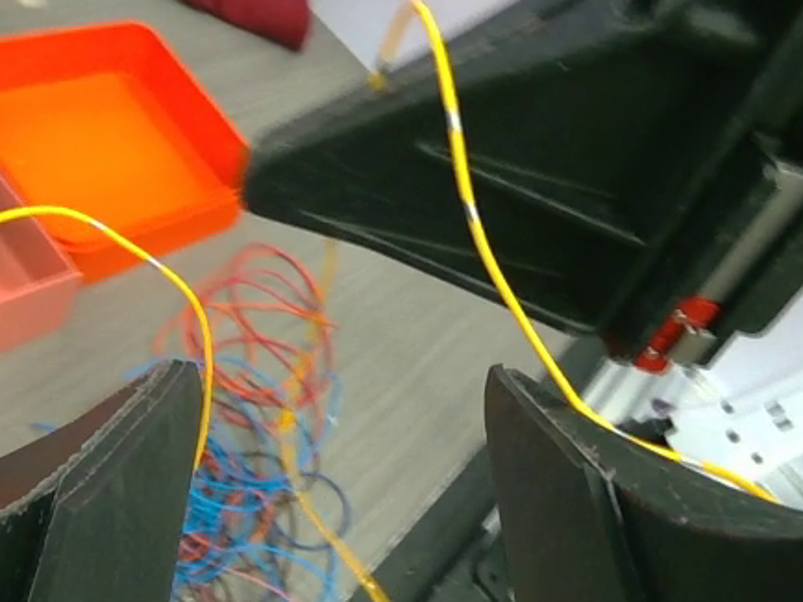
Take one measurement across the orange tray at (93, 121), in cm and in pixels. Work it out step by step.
True size ≈ 19.8 cm
Opposite edges: (29, 36), (190, 241)
Size in the image = √((190 − 29)² + (241 − 36)²) = 261 px
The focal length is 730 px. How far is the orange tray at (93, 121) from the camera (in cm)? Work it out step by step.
Distance = focal length × true size ÷ size in the image = 730 × 19.8 ÷ 261 = 55.4 cm
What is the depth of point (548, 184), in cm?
14.6
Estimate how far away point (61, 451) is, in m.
0.09
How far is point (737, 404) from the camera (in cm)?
45.8
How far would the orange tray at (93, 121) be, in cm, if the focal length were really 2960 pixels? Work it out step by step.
Distance = focal length × true size ÷ size in the image = 2960 × 19.8 ÷ 261 = 224.6 cm
